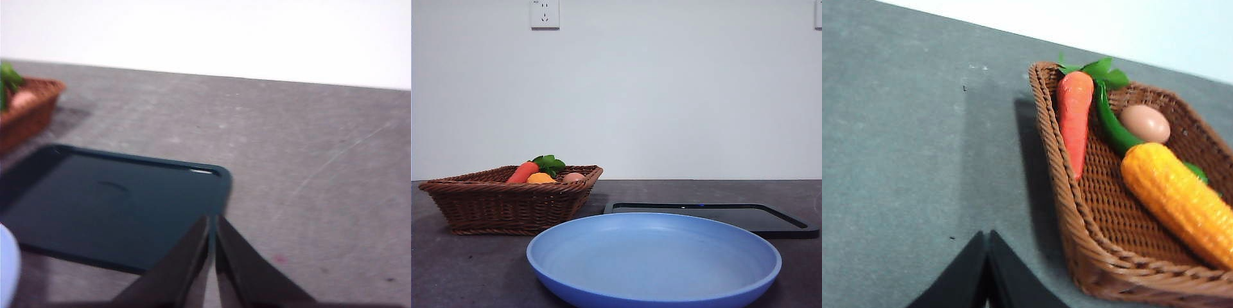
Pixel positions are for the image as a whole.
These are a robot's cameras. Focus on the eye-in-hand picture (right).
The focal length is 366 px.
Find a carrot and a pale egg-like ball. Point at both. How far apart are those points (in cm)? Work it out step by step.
Carrot: at (1075, 118), depth ≈ 37.2 cm
Pale egg-like ball: at (1145, 123), depth ≈ 41.6 cm
Offset across the image ≈ 9.0 cm
Depth offset = 41.6 − 37.2 = 4.4 cm
Total distance = √(offset across the image² + depth offset²) = √(9.0² + 4.4²) = 10.0 cm
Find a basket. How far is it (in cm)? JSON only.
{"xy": [1090, 249], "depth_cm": 20.9}
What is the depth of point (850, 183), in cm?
29.4
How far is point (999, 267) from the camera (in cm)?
9.4
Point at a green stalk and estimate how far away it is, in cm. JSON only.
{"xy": [1112, 123], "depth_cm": 41.5}
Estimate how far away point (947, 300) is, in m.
0.080
